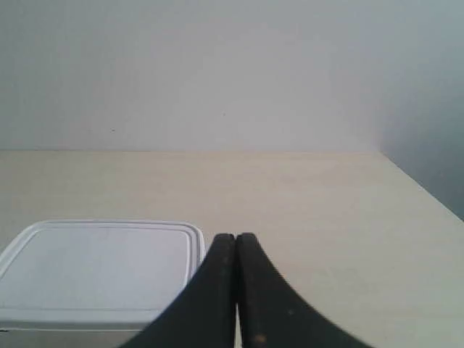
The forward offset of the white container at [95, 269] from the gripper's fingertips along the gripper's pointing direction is 16.9 cm.
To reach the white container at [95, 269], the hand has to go left.
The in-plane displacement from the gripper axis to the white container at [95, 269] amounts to 12.1 cm to the left and 13.1 cm down.
